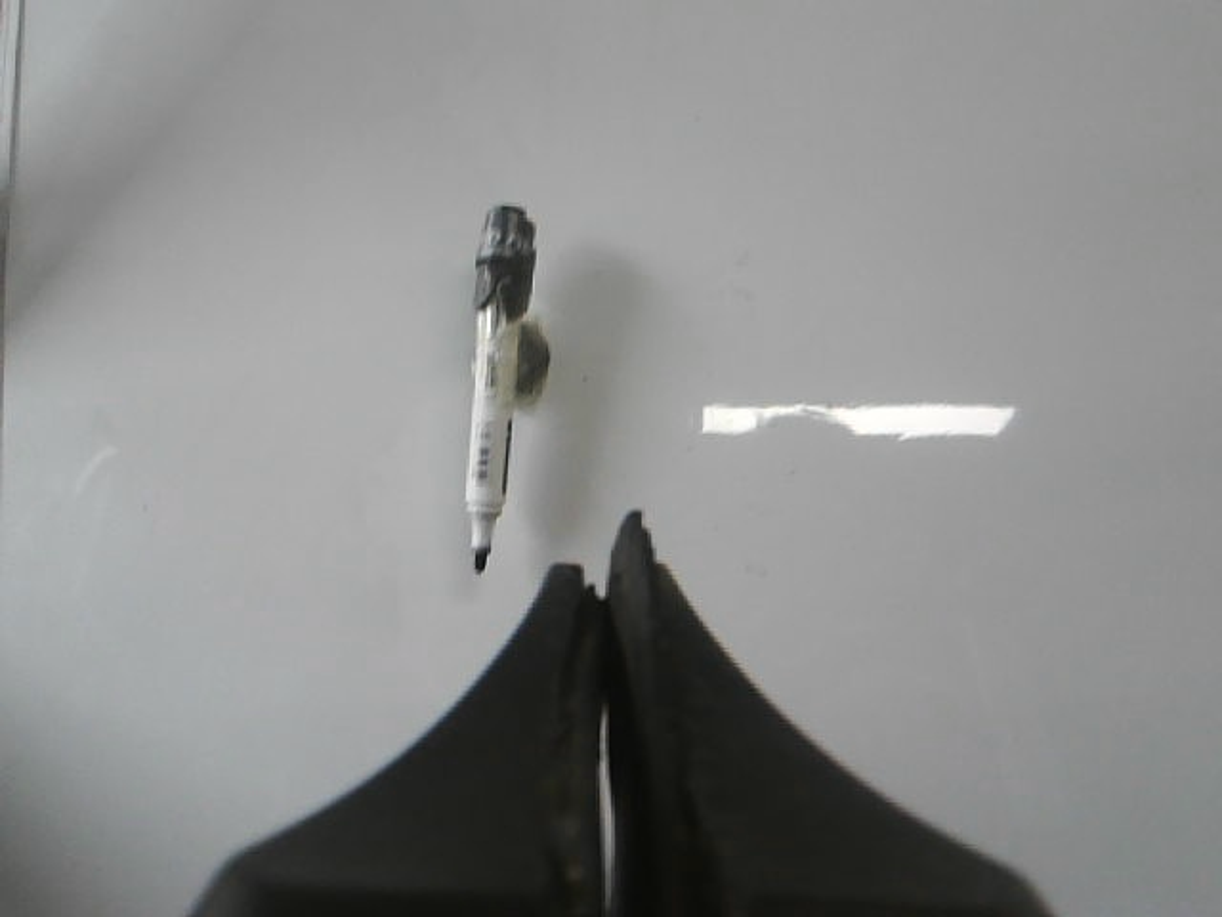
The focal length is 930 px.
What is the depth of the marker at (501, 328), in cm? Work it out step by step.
Real size ≈ 12.8 cm
Edges: (489, 553), (508, 206)
Apparent size = √((508 - 489)² + (553 - 206)²) = 348 px
Depth = focal length × real size / apparent size = 930 × 12.8 / 348 = 34.2 cm
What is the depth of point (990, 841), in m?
0.35
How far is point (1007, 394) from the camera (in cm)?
35.9
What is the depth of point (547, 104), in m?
0.38
